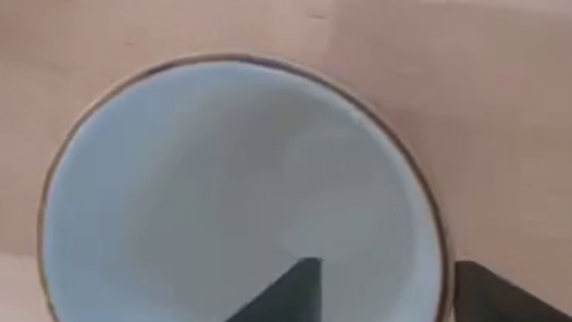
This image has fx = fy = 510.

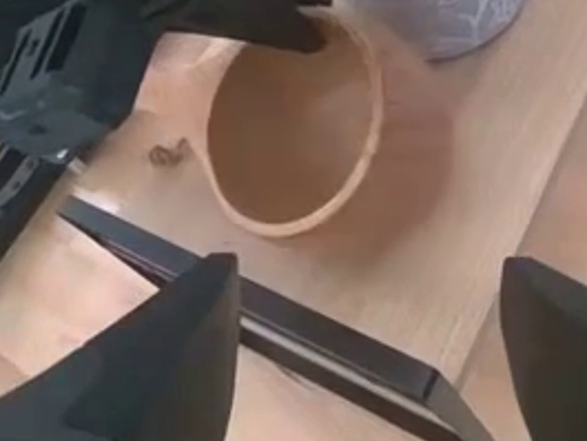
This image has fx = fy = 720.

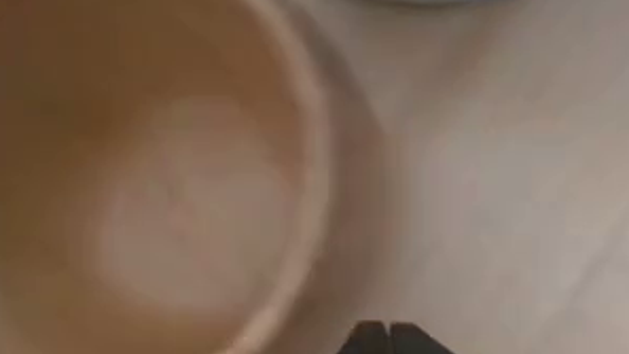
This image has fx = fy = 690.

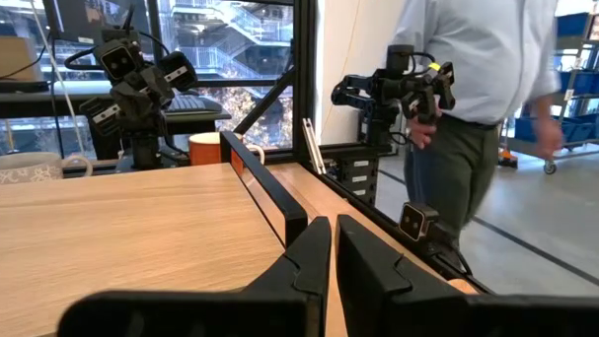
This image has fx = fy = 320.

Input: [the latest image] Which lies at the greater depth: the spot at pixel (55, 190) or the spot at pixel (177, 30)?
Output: The spot at pixel (177, 30)
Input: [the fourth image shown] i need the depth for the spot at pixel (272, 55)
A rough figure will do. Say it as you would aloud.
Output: Three hundred sixty-three centimetres
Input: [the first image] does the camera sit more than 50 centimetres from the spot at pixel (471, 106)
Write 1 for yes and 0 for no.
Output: 0
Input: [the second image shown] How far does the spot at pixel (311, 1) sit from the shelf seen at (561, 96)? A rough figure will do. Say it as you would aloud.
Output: Twelve centimetres
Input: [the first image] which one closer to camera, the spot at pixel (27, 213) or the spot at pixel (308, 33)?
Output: The spot at pixel (308, 33)
